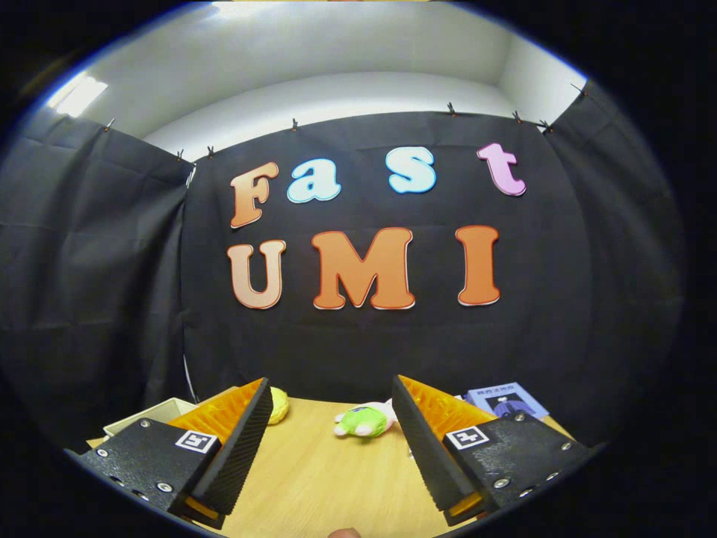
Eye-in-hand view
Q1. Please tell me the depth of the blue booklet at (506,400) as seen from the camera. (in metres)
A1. 0.468 metres

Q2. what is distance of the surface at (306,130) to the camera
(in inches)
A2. 40.2 inches

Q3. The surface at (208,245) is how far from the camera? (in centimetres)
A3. 103.1 centimetres

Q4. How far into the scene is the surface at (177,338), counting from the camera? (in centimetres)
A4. 89.2 centimetres

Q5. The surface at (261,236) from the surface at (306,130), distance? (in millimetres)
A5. 663 millimetres

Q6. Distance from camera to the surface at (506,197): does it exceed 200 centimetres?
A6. nope

